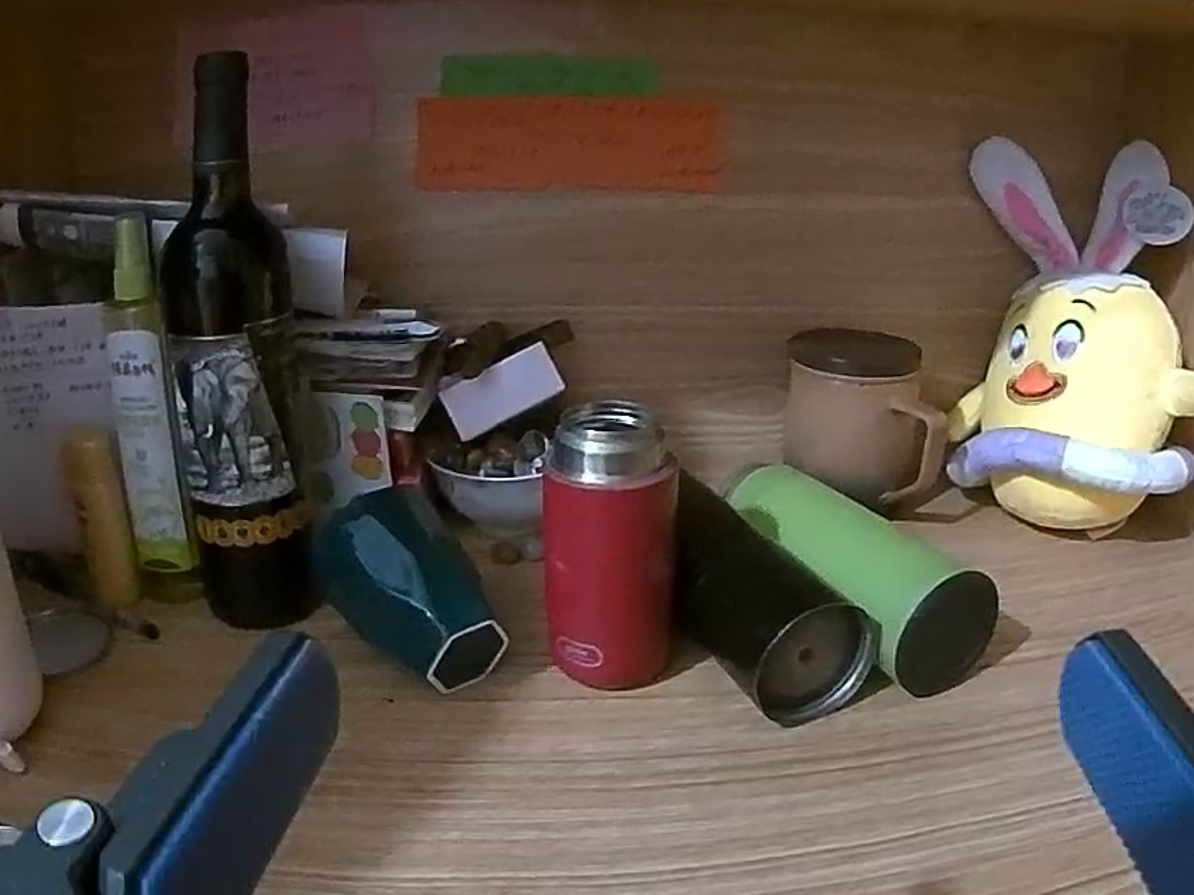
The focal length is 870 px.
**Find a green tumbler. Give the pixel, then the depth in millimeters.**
(x=860, y=578), 408 mm

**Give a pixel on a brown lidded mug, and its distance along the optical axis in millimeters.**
(x=860, y=410), 549 mm

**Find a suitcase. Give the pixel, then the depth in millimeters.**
No suitcase in view, so I can't say.

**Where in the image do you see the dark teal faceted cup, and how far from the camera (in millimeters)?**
(x=415, y=594), 375 mm

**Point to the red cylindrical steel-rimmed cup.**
(x=608, y=564)

